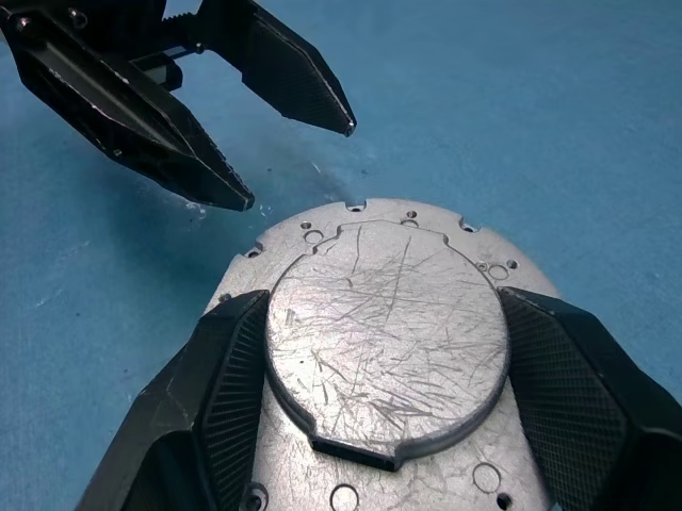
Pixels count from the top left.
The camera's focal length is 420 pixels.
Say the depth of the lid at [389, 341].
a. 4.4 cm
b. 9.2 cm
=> b
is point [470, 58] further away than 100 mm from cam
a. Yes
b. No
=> a
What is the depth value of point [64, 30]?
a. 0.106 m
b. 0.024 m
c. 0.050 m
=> a
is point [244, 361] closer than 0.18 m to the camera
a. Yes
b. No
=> a
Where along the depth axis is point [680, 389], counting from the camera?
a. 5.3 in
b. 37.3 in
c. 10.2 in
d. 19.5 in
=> a
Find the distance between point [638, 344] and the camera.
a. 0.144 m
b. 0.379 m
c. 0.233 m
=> a
